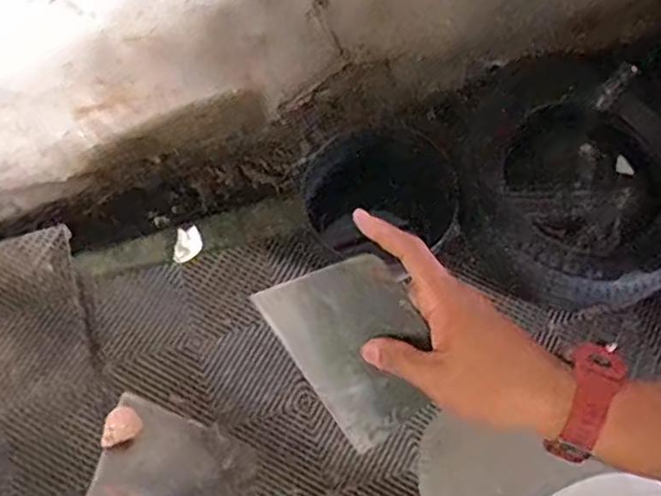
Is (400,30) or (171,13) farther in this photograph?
(400,30)

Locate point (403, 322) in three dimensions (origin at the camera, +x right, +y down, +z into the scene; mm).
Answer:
(52, 53, 464)

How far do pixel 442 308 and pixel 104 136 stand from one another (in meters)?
1.291

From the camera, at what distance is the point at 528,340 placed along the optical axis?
0.419 meters

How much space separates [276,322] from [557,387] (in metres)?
0.200

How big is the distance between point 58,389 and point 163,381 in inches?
9.13

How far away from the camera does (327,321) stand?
47.6 centimetres

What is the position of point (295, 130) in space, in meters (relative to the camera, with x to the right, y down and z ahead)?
(-0.093, -0.311, 1.747)

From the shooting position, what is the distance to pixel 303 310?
47.5cm

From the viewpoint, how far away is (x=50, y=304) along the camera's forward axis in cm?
153.9

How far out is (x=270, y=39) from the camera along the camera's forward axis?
1.441 m

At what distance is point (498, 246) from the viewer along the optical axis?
5.010 feet

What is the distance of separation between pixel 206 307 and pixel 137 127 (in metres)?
0.453

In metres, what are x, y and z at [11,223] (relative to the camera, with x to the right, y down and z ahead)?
(-0.834, -0.065, 1.768)

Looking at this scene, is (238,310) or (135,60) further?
(238,310)

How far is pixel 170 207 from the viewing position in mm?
1847

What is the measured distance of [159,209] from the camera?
6.024ft

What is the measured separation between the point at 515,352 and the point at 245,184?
4.902 feet

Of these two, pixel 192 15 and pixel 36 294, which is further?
pixel 36 294

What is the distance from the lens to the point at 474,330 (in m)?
0.419

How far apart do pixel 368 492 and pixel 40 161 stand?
40.81 inches
